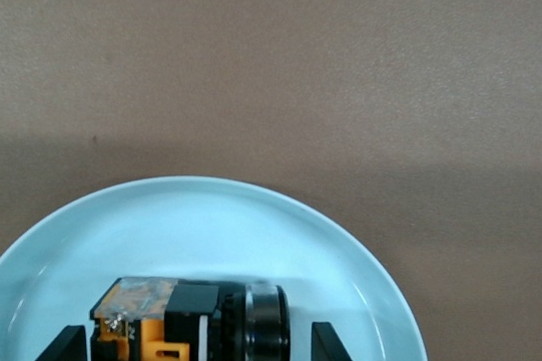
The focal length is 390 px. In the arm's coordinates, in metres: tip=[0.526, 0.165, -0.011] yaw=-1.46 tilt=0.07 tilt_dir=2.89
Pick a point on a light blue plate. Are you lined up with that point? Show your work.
Light blue plate: pixel (202, 222)
Spot straight below the gripper: (201, 331)
Offset right in the image ≈ 0.002 m
Offset up in the image ≈ 0.048 m
Image right, in the arm's axes = (cos(yaw), sin(yaw)) = (cos(-1.46), sin(-1.46)) = (0.111, -0.994)
Image up, in the arm's axes = (-sin(yaw), cos(yaw)) = (0.994, 0.111)
Move = offset right × image right + offset up × image up = 0.002 × (0.111, -0.994) + 0.048 × (0.994, 0.111) = (0.048, 0.003) m
Goal = tip + move = (0.526, 0.165) + (0.048, 0.003) = (0.574, 0.168) m
Distance to move = √(0.048² + 0.003²) = 0.048 m
Lined up (within 0.02 m)? 0.048 ≥ 0.02, so no
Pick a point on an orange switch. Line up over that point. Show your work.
Orange switch: pixel (187, 339)
Spot straight below the gripper: (201, 331)
Offset right in the image ≈ -0.001 m
Offset up in the image ≈ 0.018 m (measured parallel to the ground, though from here the point appears below the landing spot)
Image right, in the arm's axes = (cos(yaw), sin(yaw)) = (cos(-1.46), sin(-1.46)) = (0.111, -0.994)
Image up, in the arm's axes = (-sin(yaw), cos(yaw)) = (0.994, 0.111)
Move = offset right × image right + offset up × image up = -0.001 × (0.111, -0.994) + 0.018 × (0.994, 0.111) = (0.018, 0.003) m
Goal = tip + move = (0.526, 0.165) + (0.018, 0.003) = (0.544, 0.168) m
Distance to move = √(0.018² + 0.003²) = 0.018 m
Lined up before moving (within 0.02 m)? 0.018 < 0.02, so yes
